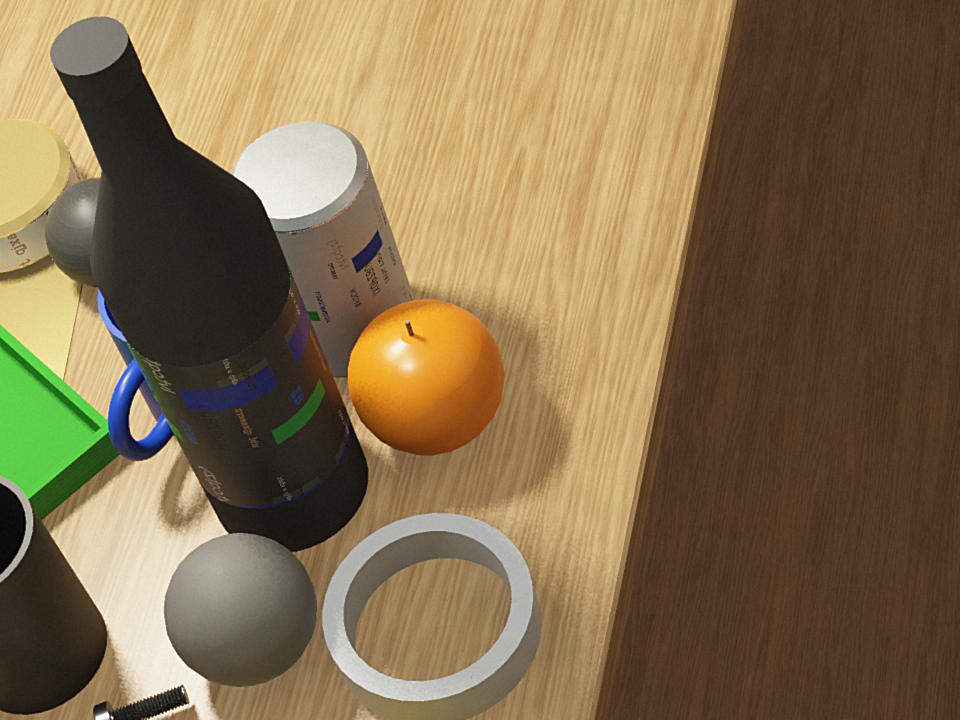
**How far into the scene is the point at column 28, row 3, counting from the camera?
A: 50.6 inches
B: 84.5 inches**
A: 50.6 inches

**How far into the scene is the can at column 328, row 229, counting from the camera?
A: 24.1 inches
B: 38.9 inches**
B: 38.9 inches

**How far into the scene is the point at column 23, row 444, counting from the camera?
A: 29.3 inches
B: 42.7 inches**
B: 42.7 inches

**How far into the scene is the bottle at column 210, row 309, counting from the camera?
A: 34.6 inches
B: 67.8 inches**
A: 34.6 inches

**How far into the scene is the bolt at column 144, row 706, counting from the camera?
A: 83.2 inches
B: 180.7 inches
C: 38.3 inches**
C: 38.3 inches

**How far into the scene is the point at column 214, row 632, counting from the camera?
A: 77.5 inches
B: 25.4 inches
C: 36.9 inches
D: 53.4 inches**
C: 36.9 inches

